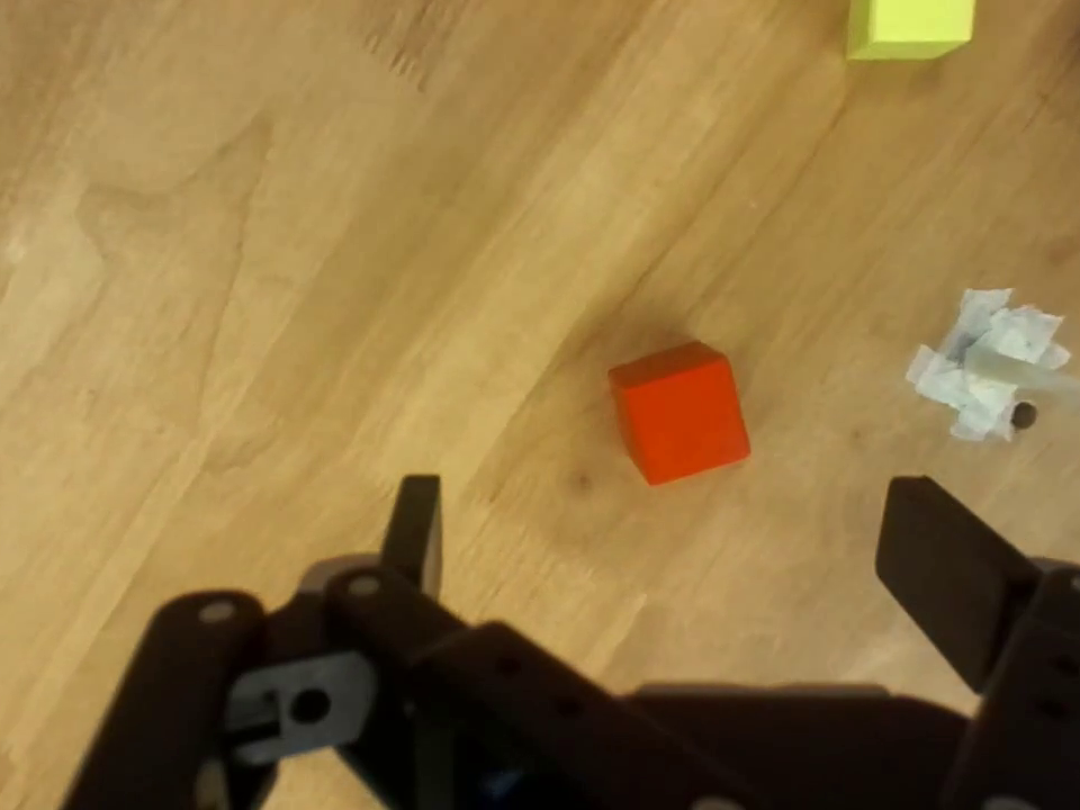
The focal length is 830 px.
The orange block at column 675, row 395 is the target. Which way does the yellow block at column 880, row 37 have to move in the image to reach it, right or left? Left
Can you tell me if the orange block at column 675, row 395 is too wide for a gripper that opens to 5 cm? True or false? False
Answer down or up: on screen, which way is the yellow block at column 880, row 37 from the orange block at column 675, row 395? Up
